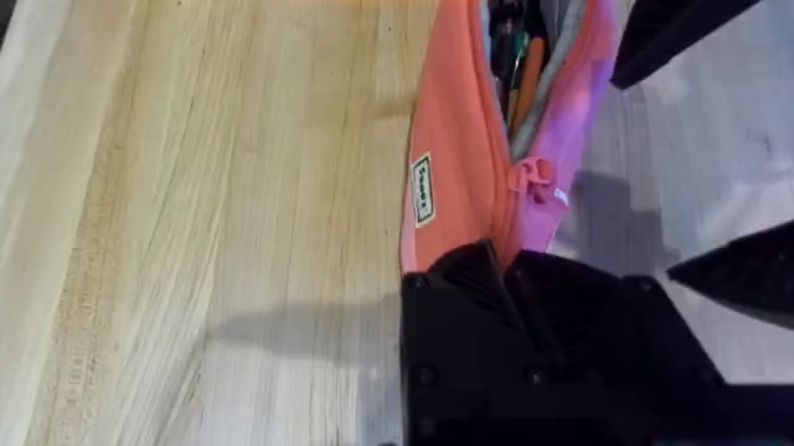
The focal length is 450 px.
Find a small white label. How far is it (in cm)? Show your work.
Position in the image: (422, 190)
Edges: (420, 158), (425, 223)
Size in the image = √((425 - 420)² + (223 - 158)²) = 65 px
Actual size ≈ 3.2 cm
Depth = focal length · actual size / size in the image = 450 · 3.2 / 65 = 22.2 cm
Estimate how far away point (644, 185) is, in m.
0.287
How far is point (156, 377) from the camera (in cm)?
25.9
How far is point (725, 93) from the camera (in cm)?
30.5
